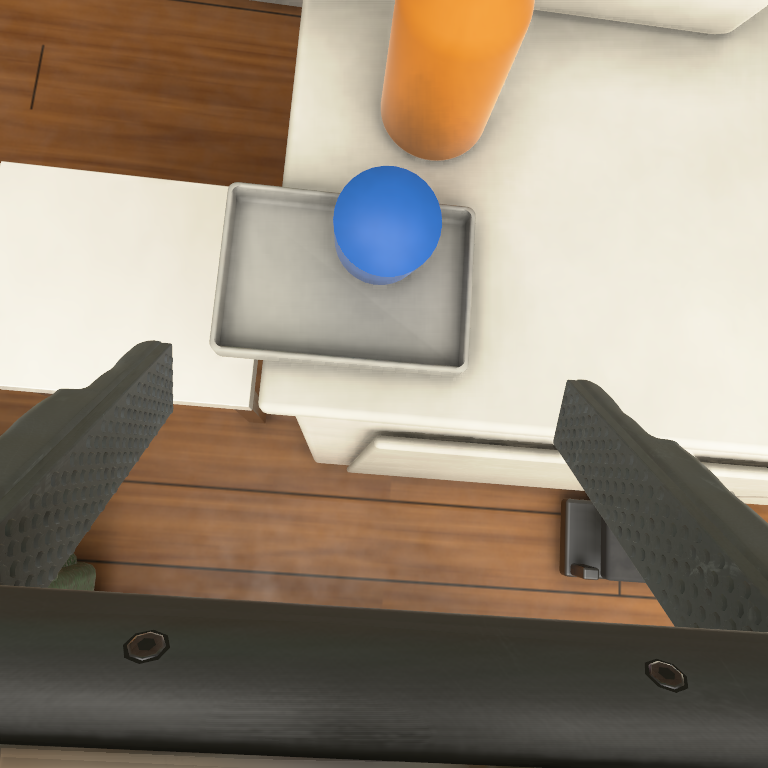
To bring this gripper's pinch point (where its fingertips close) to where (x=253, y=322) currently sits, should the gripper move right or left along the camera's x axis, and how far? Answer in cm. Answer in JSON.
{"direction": "left", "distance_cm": 6.3}

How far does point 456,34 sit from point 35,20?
1366 millimetres

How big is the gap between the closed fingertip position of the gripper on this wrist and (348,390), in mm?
117

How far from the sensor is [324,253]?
0.332 m

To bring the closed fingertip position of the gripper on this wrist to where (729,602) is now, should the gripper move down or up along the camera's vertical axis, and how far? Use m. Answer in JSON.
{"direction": "down", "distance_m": 0.037}

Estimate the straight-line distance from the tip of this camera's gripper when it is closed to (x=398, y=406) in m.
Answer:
0.118

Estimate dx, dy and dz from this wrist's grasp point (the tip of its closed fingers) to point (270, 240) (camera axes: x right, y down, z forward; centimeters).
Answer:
(-5.6, -8.0, 12.2)

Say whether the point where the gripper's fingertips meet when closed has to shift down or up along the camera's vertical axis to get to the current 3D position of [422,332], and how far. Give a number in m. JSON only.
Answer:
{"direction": "up", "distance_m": 0.031}

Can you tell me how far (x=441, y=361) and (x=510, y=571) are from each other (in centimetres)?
92.4

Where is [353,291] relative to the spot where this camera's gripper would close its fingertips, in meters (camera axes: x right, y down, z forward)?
(-0.012, -0.053, 0.122)

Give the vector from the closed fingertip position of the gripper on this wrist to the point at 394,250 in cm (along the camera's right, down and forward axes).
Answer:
(0.9, -6.1, 6.0)

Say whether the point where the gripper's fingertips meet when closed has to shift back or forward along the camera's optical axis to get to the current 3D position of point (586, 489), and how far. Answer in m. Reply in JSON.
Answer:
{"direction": "back", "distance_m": 0.023}

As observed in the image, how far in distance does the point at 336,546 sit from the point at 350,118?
904mm

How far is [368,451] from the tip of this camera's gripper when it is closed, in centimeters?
31.9

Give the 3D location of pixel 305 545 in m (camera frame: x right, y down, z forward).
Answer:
(-0.142, 0.292, 1.130)

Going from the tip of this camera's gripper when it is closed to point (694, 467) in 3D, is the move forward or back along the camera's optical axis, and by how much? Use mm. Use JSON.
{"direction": "back", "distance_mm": 57}

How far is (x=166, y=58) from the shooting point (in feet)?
4.144

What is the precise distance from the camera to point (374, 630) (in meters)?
0.074

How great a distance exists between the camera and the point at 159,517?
1115mm

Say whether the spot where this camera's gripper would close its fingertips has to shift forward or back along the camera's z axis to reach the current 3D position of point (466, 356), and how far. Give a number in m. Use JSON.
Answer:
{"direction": "forward", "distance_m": 0.109}
